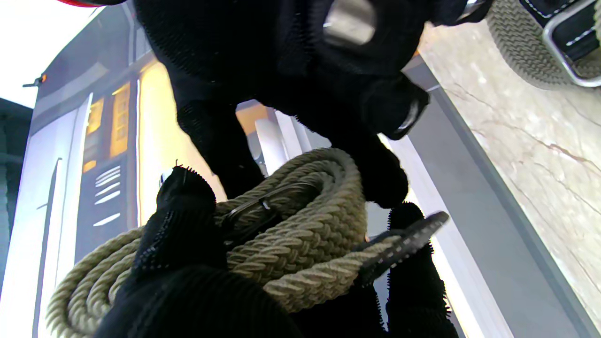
farther item, point <534, 293> vs point <89, 118>: point <89, 118>
farther item, point <562, 51> vs point <508, 146>: point <508, 146>
farther item, point <430, 195> vs point <19, 213>: point <19, 213>
depth at point <255, 267>: 7.7 centimeters
measured distance point <562, 51> to point <89, 118>: 96.7 centimeters
